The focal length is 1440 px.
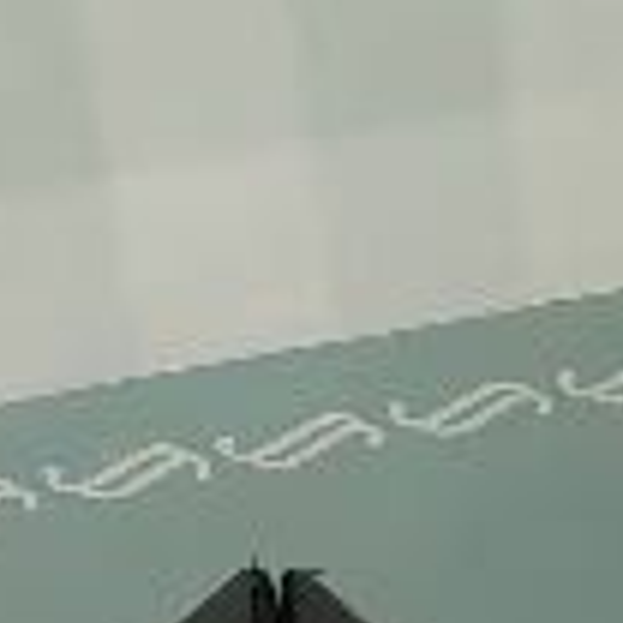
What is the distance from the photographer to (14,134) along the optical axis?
0.922ft

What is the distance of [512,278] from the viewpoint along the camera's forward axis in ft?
0.966

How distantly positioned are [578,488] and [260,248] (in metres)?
0.084

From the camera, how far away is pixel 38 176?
0.282 m

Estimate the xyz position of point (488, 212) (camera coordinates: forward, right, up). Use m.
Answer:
(0.292, 0.036, 0.020)

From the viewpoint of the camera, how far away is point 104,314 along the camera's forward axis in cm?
28.7

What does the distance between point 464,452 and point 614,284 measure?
4.6cm

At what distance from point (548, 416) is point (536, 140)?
5.7 centimetres

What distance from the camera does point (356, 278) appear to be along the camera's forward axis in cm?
29.1

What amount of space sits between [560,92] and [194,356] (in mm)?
90

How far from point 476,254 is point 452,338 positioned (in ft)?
0.058

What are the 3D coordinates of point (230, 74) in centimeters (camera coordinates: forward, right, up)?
(28.4, -1.6, 4.6)

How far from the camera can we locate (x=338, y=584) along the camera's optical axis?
11.74 inches

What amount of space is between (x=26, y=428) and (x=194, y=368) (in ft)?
0.118

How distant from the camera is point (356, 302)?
0.292 meters

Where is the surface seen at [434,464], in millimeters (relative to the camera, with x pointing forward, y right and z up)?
(298, 25, -32)

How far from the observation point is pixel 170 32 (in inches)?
11.08

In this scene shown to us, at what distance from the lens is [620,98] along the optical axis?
11.49 inches
